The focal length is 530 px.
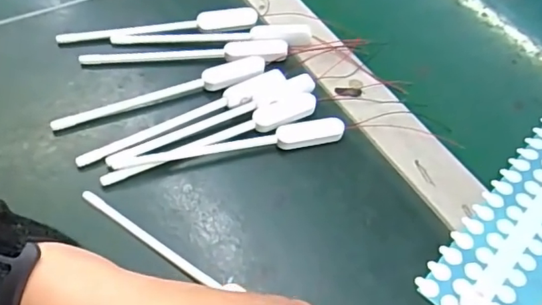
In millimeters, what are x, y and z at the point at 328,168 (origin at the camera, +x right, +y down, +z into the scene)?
(36, 10, 334)

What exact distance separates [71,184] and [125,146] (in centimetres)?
3.9

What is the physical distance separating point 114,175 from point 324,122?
0.444 feet

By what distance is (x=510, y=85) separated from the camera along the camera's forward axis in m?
0.397

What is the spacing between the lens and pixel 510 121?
14.80 inches

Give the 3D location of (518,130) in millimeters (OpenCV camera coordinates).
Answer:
(173, -16, 372)

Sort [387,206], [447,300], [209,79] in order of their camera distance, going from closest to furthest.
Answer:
[447,300]
[387,206]
[209,79]

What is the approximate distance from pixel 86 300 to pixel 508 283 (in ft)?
0.737

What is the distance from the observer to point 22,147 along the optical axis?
0.324m

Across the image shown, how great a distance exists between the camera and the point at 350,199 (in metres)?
0.322

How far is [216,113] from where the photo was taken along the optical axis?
0.348 metres

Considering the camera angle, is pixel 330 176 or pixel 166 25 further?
pixel 166 25

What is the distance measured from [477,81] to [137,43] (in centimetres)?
25.2

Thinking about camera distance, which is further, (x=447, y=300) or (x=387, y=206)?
(x=387, y=206)

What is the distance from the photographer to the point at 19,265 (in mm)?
195

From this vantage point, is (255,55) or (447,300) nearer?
(447,300)

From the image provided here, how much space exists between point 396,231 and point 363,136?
0.234ft

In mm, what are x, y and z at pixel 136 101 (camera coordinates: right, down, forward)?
(-90, -34, 354)

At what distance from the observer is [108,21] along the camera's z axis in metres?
0.395

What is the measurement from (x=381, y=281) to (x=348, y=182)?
0.065 metres

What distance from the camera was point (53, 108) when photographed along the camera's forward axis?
0.344 m

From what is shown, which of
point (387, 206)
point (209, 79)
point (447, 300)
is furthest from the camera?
point (209, 79)

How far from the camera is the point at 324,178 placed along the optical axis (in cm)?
32.9
